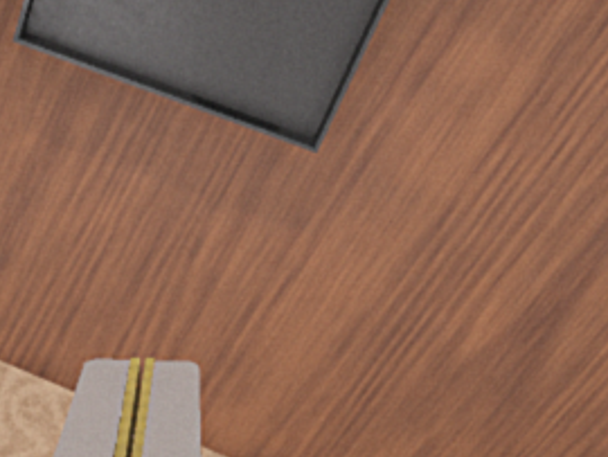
### Distance, the surface at 302,100 to the surface at 579,28? A rough figure will do.
14 centimetres

### Distance, the surface at 255,374 to the surface at 19,248? A rough figure will do.
17 centimetres

### Distance, the surface at 165,140 to the surface at 289,84? A rough figure will do.
8 centimetres

